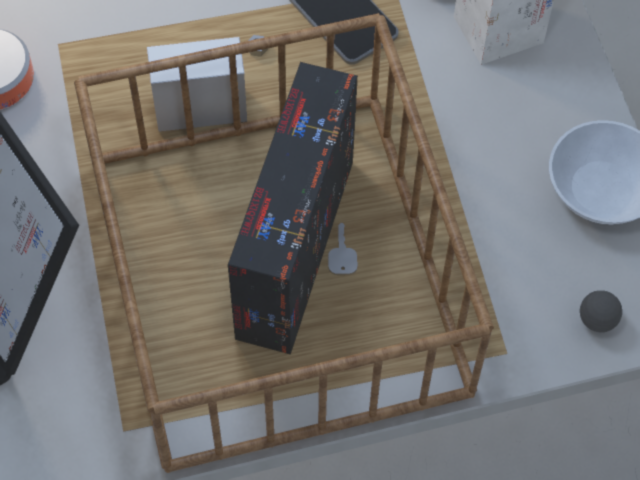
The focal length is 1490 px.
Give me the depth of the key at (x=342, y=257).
1.44 meters
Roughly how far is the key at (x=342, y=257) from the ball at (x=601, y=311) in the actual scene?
0.25 meters
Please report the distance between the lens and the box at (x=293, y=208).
1.29 meters
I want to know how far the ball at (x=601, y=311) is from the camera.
1.38 meters
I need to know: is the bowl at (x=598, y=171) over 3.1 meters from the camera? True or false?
False
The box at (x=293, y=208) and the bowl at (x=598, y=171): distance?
0.36 meters
